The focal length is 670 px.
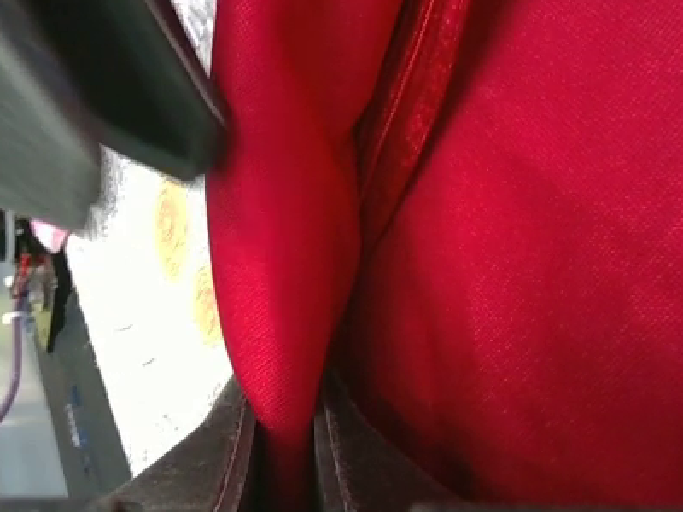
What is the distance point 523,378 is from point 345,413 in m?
0.03

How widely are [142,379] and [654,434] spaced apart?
215 mm

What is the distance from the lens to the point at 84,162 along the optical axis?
84mm

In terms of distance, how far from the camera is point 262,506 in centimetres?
10.4

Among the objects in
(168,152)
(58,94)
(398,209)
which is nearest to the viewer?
(58,94)

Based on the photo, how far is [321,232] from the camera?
11.4 centimetres

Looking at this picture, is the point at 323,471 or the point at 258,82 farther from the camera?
the point at 258,82

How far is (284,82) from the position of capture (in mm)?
109

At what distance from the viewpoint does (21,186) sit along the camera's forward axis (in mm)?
89

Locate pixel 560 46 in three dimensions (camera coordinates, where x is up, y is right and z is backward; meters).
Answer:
(0.030, 0.032, -0.102)

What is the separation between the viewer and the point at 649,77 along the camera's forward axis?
0.09 metres

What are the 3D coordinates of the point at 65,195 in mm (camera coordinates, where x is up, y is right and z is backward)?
(8, -36, -86)

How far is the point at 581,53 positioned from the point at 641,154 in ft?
0.06

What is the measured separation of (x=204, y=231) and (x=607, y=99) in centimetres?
14.0

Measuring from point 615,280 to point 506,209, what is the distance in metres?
0.02

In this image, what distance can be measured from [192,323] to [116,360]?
3.65 inches

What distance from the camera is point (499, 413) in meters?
0.11

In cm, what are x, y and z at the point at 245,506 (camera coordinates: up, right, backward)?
(-3.2, -1.2, -8.4)

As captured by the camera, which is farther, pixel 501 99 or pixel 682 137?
pixel 501 99

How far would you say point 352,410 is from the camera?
0.12m

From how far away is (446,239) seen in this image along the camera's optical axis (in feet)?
0.39

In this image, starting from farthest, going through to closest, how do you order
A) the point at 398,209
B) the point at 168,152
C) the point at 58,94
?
the point at 398,209, the point at 168,152, the point at 58,94

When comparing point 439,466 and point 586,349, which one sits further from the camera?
point 439,466
